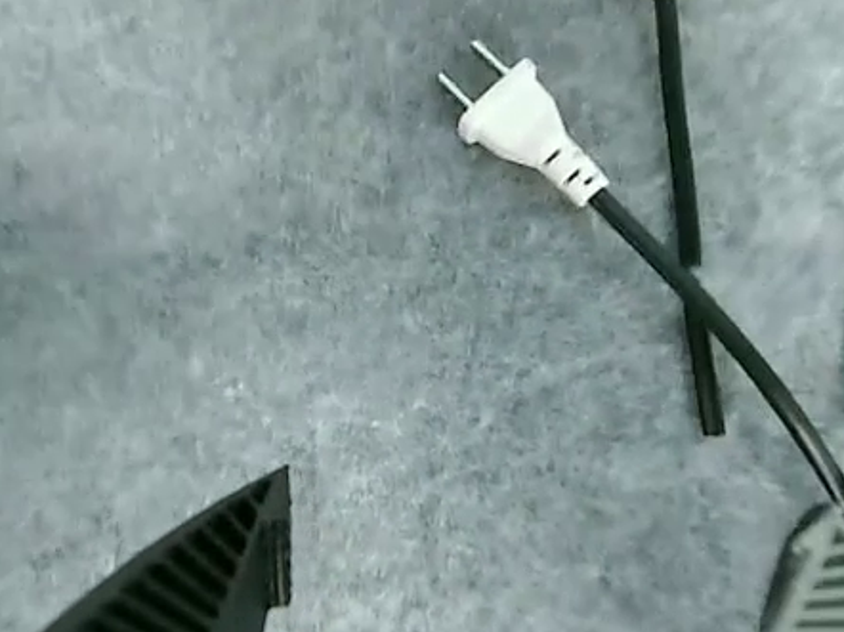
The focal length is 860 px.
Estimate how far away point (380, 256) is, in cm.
23.2
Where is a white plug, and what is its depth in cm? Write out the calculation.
Location: (514, 123)
Opposite edges: (488, 150), (557, 106)
Size in the image = √((557 − 488)² + (150 − 106)²) = 82 px
Physical size ≈ 2.0 cm
Depth = focal length × physical size ÷ size in the image = 860 × 2.0 ÷ 82 = 21.0 cm
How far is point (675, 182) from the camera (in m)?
0.22
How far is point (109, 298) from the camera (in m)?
0.24
